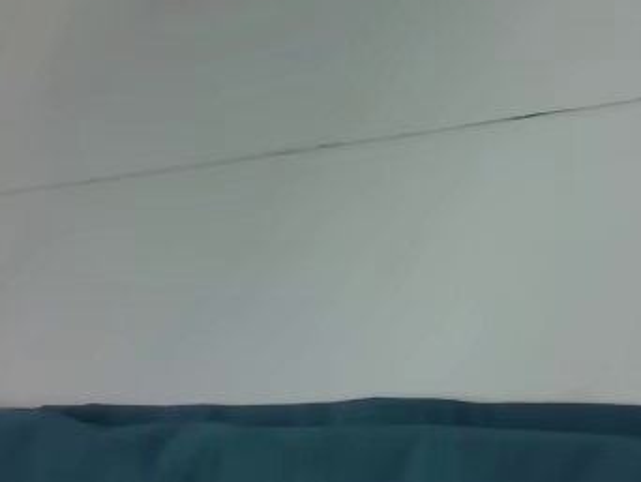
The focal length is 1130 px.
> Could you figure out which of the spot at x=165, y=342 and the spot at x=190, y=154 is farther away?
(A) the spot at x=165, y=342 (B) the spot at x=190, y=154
(B)
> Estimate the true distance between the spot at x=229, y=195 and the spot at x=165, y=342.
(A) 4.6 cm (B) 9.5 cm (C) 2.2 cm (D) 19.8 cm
(B)
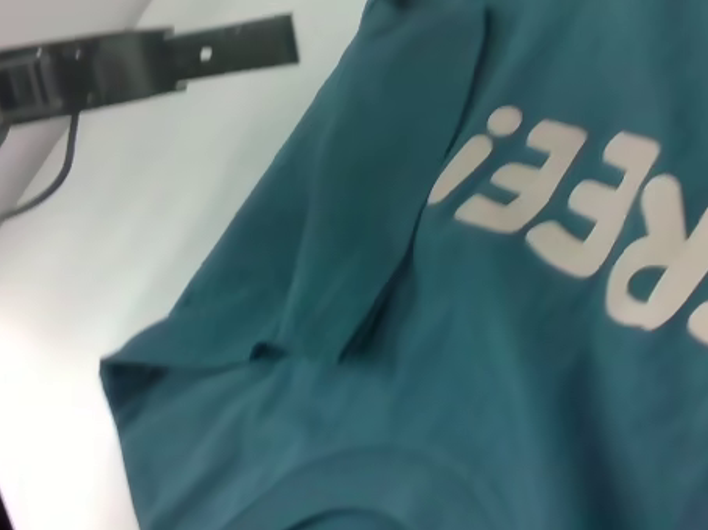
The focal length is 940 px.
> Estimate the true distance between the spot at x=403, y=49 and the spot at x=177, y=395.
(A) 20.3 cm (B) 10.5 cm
(A)
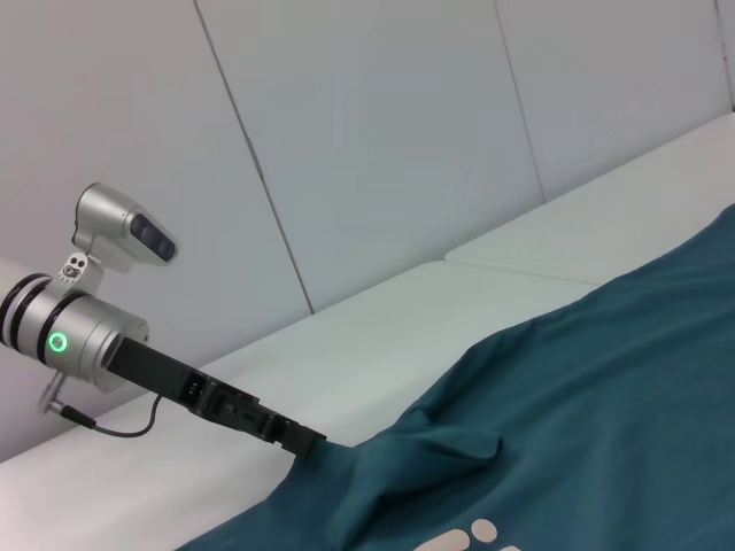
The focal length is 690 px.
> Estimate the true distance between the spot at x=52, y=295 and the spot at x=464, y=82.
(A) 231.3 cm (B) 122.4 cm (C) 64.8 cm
(C)
